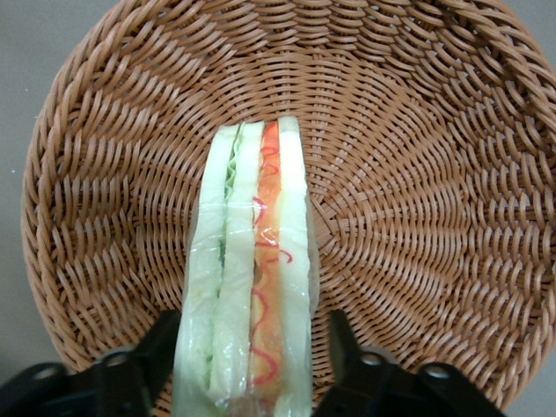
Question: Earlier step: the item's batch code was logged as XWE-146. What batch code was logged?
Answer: The logged batch code was XWE-146.

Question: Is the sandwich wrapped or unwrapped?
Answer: The sandwich is wrapped in clear plastic.

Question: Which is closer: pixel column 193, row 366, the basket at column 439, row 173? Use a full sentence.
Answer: The nearer to the camera, of pixel column 193, row 366 and the basket at column 439, row 173, is pixel column 193, row 366.

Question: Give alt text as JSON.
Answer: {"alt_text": "A wrapped sandwich with an orange filling and red sauce in a round woven basket, with black gripper fingers at the bottom edge."}

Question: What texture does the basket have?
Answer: The basket has a woven, wicker-like texture.

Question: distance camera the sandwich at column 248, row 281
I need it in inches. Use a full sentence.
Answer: From the viewpoint of this photo, the sandwich at column 248, row 281 is 5.2 inches away.

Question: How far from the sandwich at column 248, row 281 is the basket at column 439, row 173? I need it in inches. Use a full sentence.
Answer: The distance separating the basket at column 439, row 173 and the sandwich at column 248, row 281 is roughly 5.9 inches.

